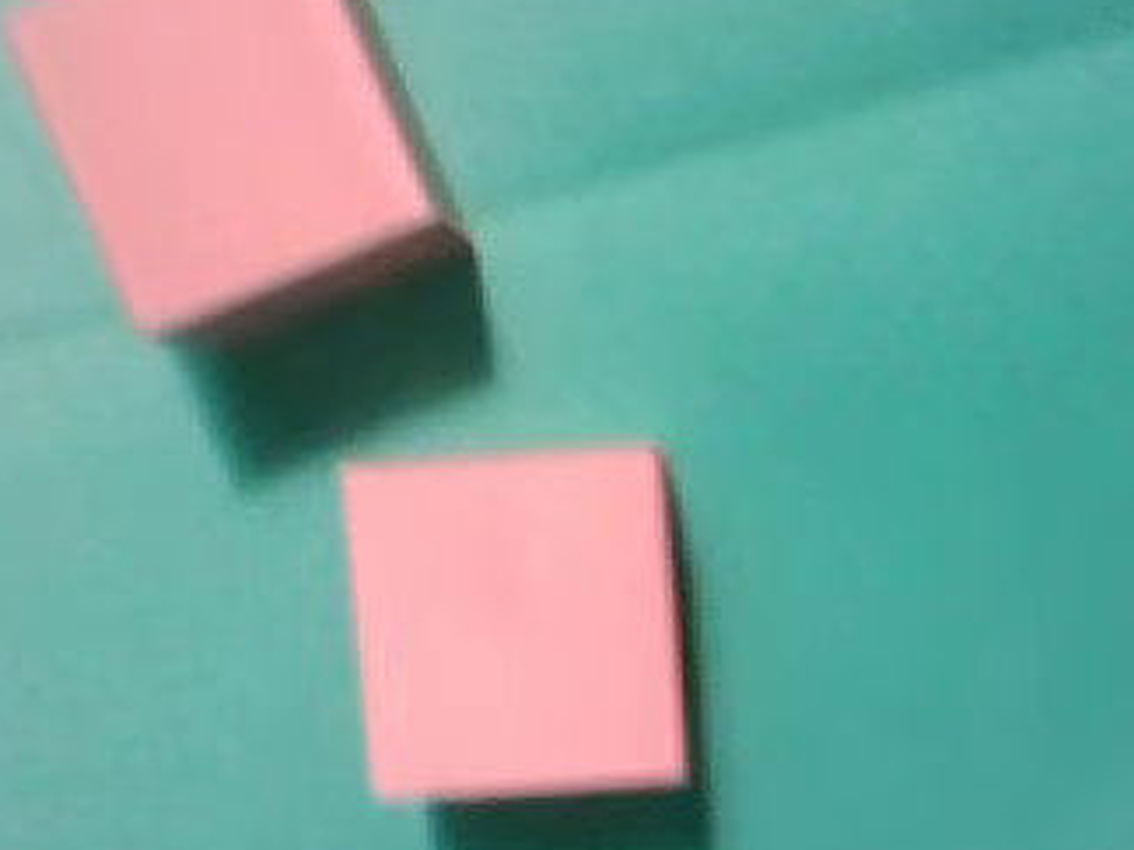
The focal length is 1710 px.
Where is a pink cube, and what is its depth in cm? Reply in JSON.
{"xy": [215, 89], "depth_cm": 15.5}
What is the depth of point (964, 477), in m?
0.188
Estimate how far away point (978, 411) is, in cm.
18.8
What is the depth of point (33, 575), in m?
0.186
